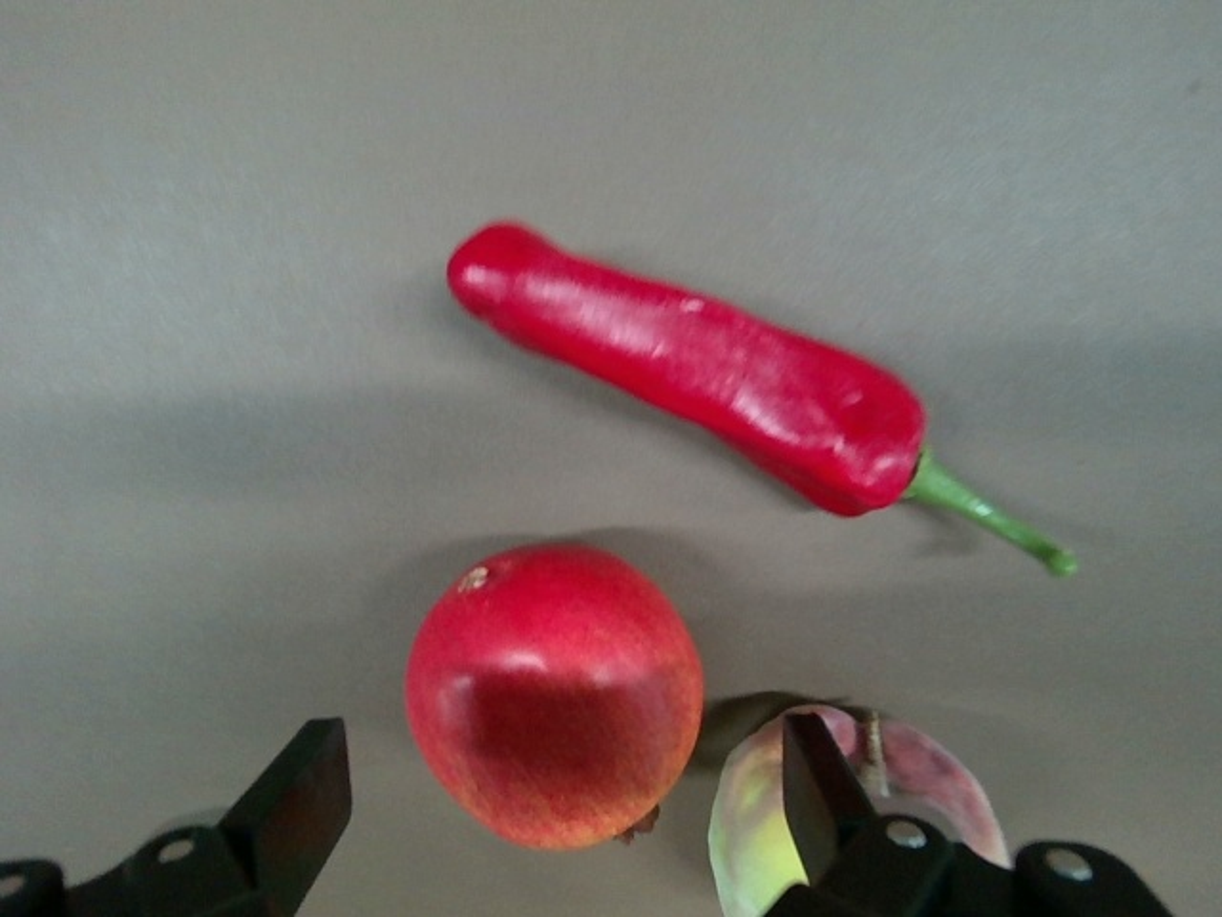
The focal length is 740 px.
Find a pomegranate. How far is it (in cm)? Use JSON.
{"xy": [552, 690], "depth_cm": 16.6}
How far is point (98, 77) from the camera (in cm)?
21.3
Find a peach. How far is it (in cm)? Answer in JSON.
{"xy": [753, 841], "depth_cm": 18.8}
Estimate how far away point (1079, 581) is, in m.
0.227
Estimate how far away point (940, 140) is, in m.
0.208
